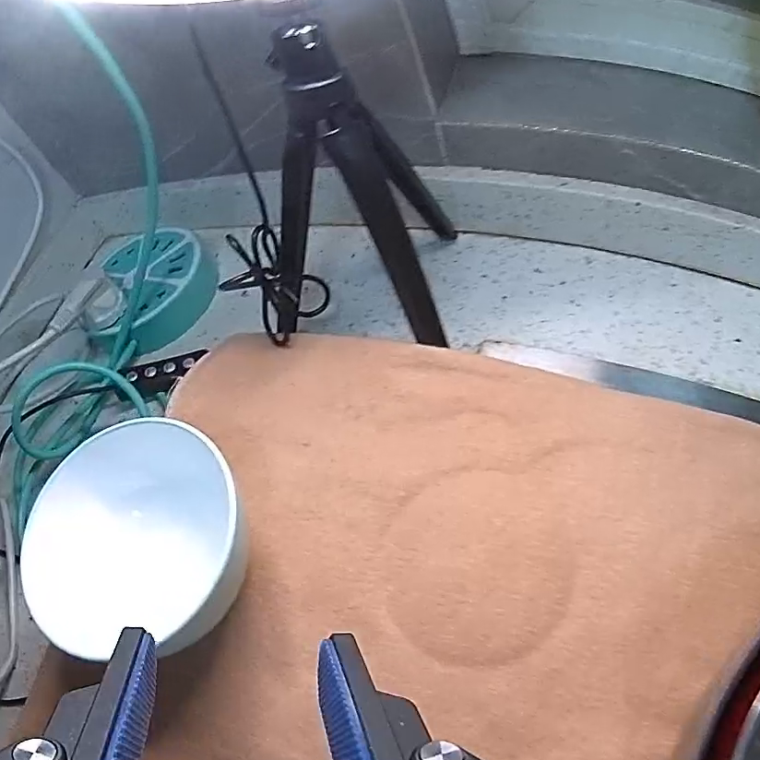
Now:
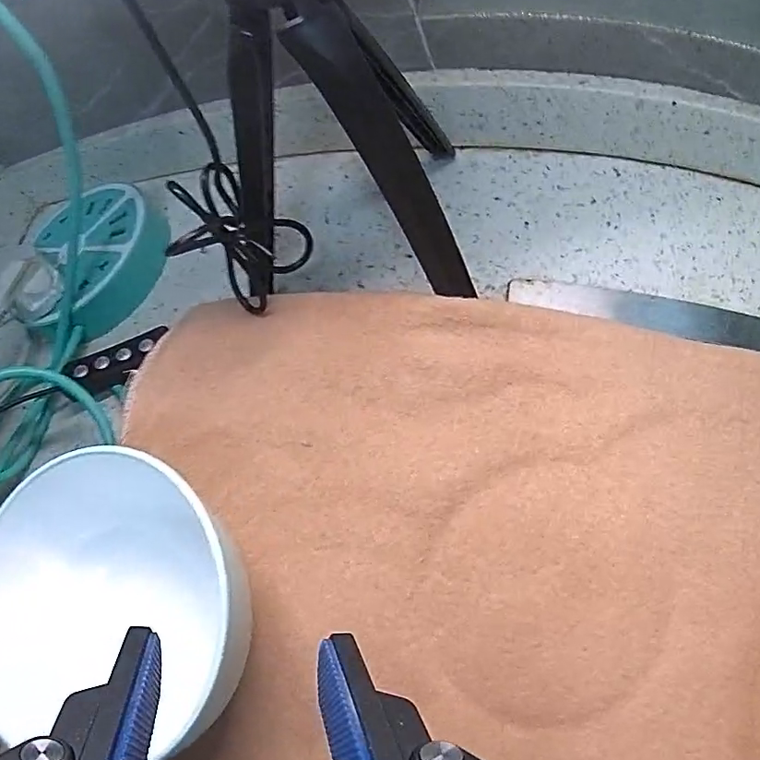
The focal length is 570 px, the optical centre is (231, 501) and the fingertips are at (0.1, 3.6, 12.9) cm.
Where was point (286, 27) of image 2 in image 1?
[327, 134]
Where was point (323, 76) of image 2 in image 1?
[347, 173]
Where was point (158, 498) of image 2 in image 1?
[196, 460]
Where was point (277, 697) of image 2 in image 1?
[259, 628]
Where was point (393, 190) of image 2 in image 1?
[392, 262]
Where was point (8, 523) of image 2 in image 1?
[65, 477]
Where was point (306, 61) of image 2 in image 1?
[335, 157]
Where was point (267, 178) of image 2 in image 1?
[301, 242]
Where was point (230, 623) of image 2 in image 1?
[230, 559]
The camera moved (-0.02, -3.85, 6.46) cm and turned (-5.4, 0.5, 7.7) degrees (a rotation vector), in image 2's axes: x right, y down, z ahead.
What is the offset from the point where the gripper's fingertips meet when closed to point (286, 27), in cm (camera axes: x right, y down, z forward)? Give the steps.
In image 1: (327, 134)
Lens distortion: too large to triangulate
Estimated depth ~ 12.9 cm
Right of the camera ~ 1.7 cm
Down from the camera ~ -14.6 cm
Offset = (right, down, depth) - fingertips = (1.7, -14.6, 12.9) - (0.1, 3.6, 12.9) = (1.6, -18.2, 0.0) cm
Between the fingers? no
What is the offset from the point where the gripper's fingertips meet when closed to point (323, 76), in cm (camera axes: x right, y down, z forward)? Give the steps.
In image 1: (347, 173)
Lens distortion: too large to triangulate
Estimated depth ~ 14.1 cm
Right of the camera ~ 2.9 cm
Down from the camera ~ -13.4 cm
Offset = (right, down, depth) - fingertips = (2.9, -13.4, 14.1) - (0.1, 3.6, 12.9) = (2.8, -17.0, 1.2) cm
Between the fingers? no
